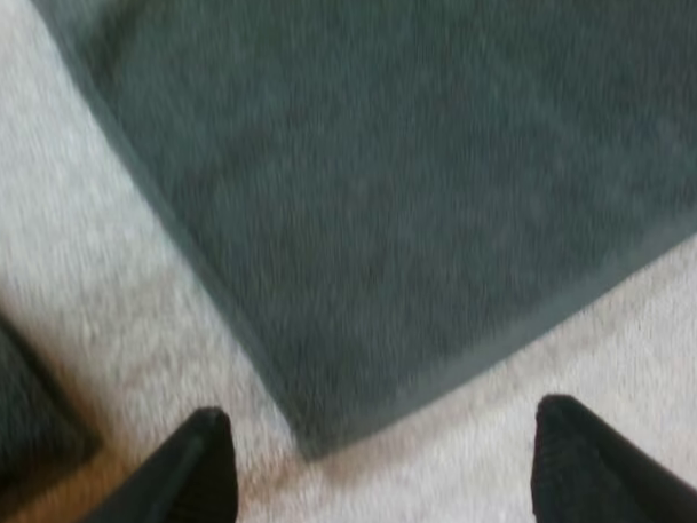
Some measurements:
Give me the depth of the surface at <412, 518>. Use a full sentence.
The depth at the surface at <412, 518> is 27.3 cm.
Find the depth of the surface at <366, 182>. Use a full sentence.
The range from the camera to the surface at <366, 182> is 29.3 cm.
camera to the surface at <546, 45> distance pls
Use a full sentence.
The camera is separated from the surface at <546, 45> by 30.7 cm.
